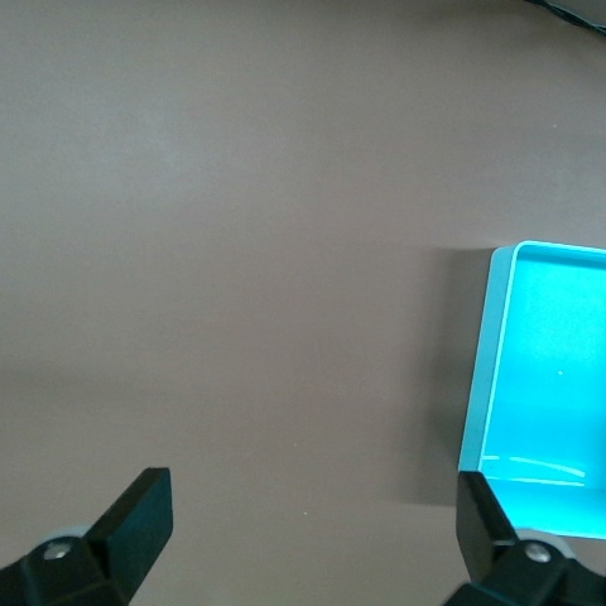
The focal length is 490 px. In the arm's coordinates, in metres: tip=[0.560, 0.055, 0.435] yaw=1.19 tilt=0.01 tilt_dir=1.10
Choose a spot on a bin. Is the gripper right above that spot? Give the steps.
Bin: at (481, 366)
Where the gripper would land: (334, 311)
Offset right in the image ≈ 0.173 m
Offset up in the image ≈ -0.064 m
Image right, in the arm's axes = (cos(yaw), sin(yaw)) = (cos(1.19), sin(1.19)) = (0.372, 0.928)
Image up, in the arm's axes = (-sin(yaw), cos(yaw)) = (-0.928, 0.372)
Move = offset right · image right + offset up · image up = 0.173 · (0.372, 0.928) + (-0.064) · (-0.928, 0.372) = (0.124, 0.137) m
Target = tip + move = (0.560, 0.055) + (0.124, 0.137) = (0.684, 0.192) m
Distance to move = √(0.124² + 0.137²) = 0.185 m
Lined up (within 0.02 m)? 0.185 ≥ 0.02, so no
